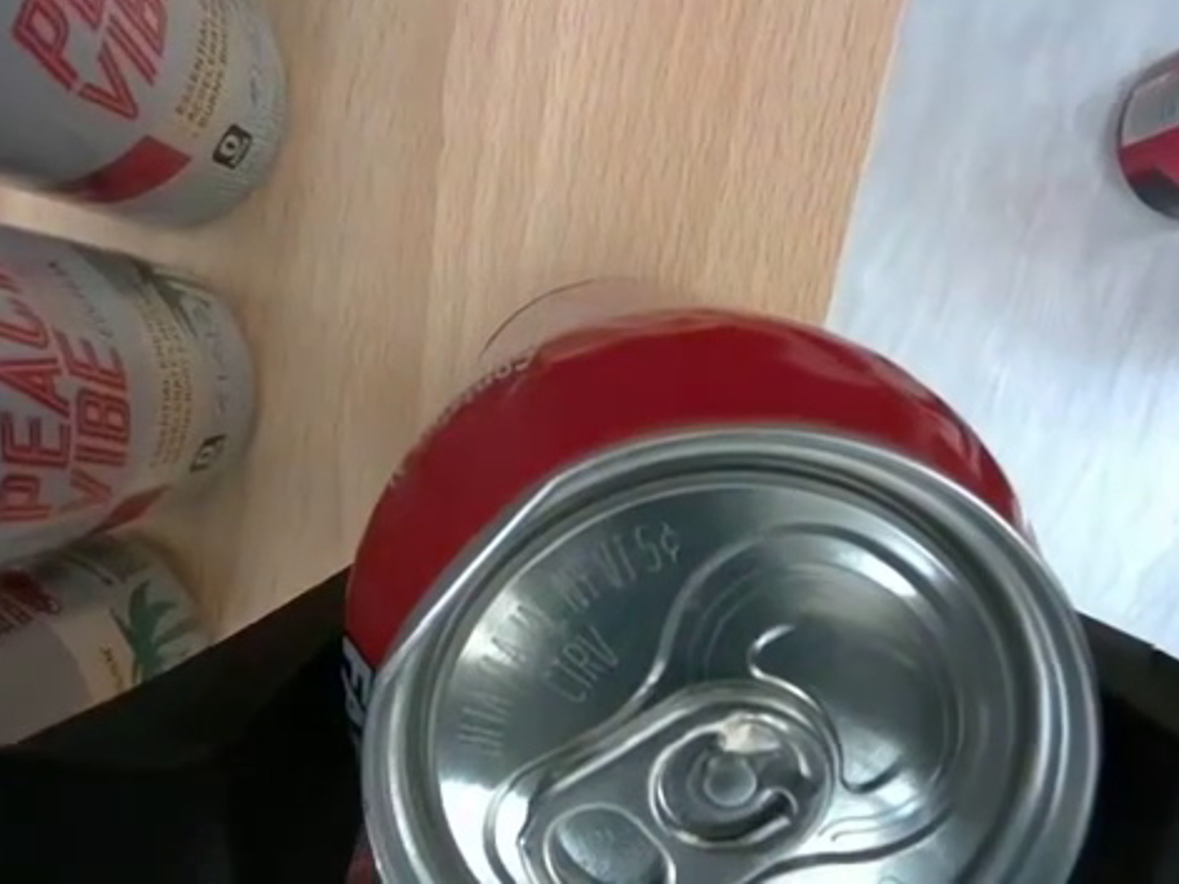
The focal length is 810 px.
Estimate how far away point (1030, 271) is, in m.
0.319
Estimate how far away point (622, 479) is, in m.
0.063
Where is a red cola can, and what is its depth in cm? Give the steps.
Pixel: (714, 619)
Edges: (351, 583), (1055, 583)
Span in pixels = 1055 - 351 = 704 px
Physical span ≈ 6.0 cm
Depth = focal length × physical span / span in pixels = 810 × 6.0 / 704 = 6.9 cm
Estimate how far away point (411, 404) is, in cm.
18.2
